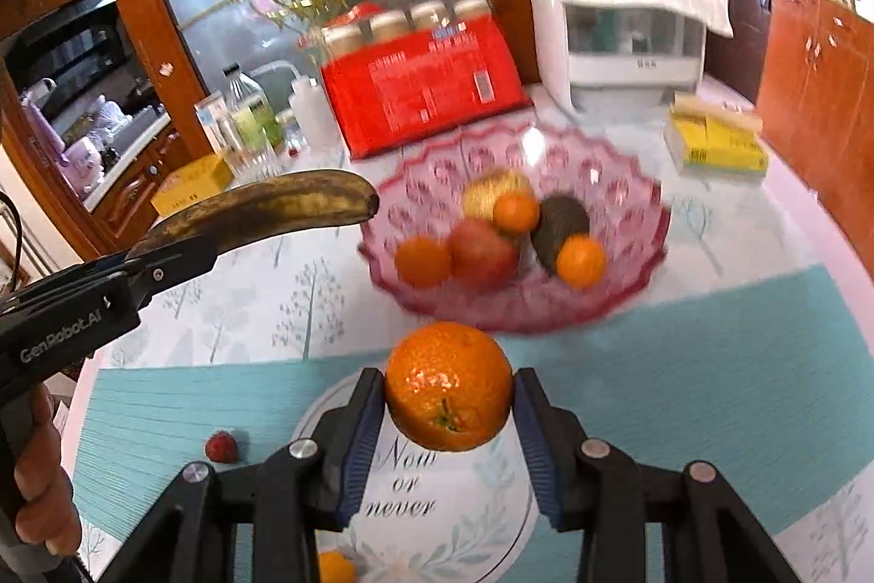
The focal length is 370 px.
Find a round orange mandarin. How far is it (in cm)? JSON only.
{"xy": [450, 394], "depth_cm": 10.4}
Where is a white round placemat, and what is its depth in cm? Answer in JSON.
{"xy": [422, 519], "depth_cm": 22.5}
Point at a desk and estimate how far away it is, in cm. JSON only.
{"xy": [752, 361], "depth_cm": 24.0}
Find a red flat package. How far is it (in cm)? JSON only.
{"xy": [422, 86], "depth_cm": 47.8}
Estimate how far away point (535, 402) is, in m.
0.097
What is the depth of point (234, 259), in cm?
44.8
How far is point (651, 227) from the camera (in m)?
0.277
